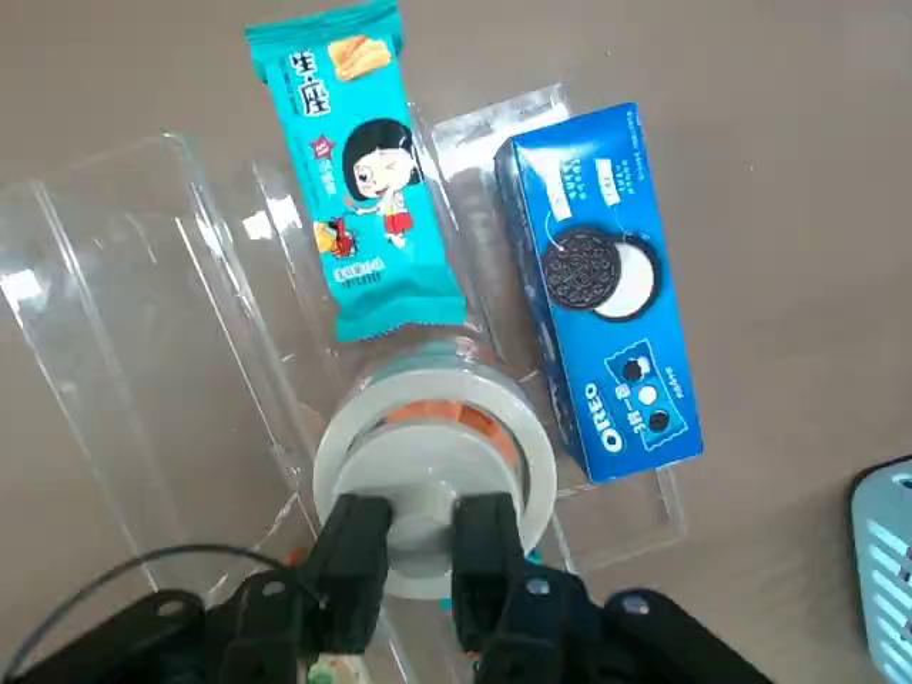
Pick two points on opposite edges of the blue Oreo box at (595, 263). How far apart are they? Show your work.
Actual size ≈ 17.2 cm
Endpoints: (560, 123), (647, 468)
Size in the image = √((647 − 560)² + (468 − 123)²) = 356 px
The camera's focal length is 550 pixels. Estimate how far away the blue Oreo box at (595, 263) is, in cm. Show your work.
Distance = focal length × actual size ÷ size in the image = 550 × 17.2 ÷ 356 = 26.6 cm
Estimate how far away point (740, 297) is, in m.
0.354
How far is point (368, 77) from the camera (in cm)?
19.9
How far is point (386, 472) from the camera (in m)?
0.148
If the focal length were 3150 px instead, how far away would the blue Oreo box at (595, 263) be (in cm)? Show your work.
Distance = focal length × actual size ÷ size in the image = 3150 × 17.2 ÷ 356 = 152.2 cm
